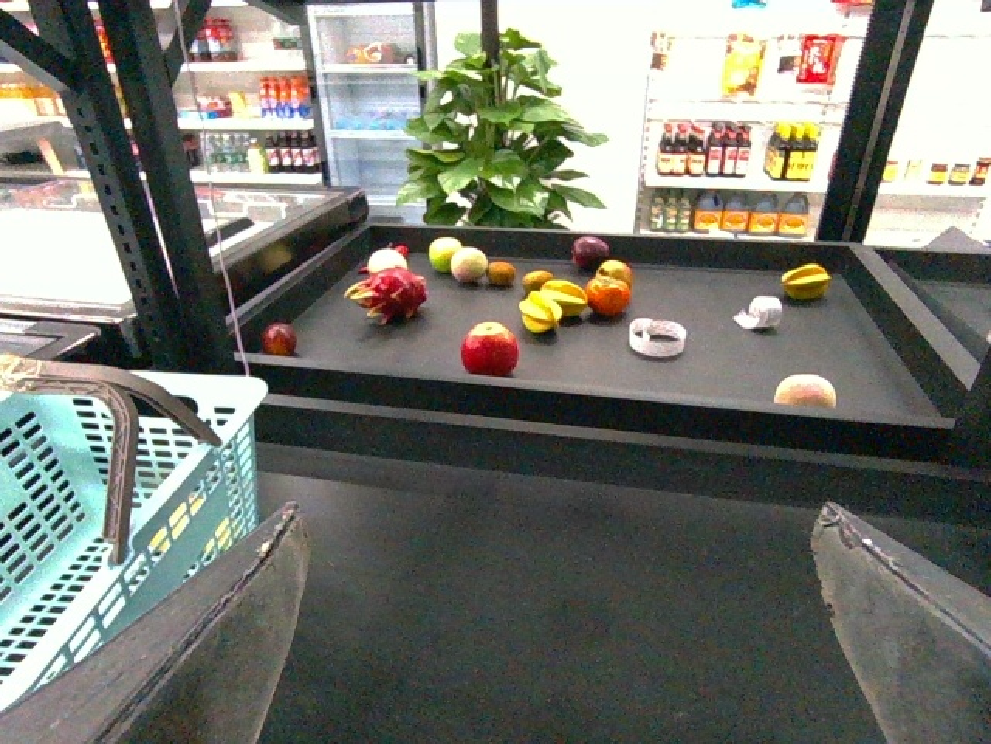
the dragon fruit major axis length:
13.7 cm
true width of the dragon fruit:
9.4 cm
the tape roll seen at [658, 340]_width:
9.9 cm
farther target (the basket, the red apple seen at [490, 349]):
the red apple
